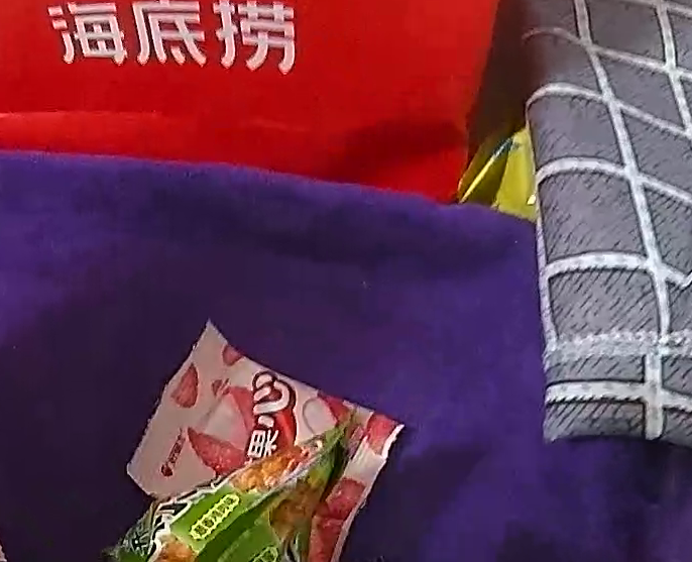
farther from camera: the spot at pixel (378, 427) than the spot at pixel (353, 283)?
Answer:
nope
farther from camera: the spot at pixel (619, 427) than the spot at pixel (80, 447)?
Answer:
nope
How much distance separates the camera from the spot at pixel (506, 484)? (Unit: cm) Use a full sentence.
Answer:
The spot at pixel (506, 484) lies at roughly 18.8 cm from the camera.
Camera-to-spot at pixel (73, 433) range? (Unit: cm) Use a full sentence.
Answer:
As far as I can tell, the spot at pixel (73, 433) is 19.4 cm from the camera.
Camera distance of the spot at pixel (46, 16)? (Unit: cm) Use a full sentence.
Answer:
In camera coordinates, the spot at pixel (46, 16) has a depth of 20.3 cm.
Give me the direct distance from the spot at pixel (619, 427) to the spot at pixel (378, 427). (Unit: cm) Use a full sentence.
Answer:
In the real scene, the spot at pixel (619, 427) and the spot at pixel (378, 427) are separated by 7.7 cm, point to point.
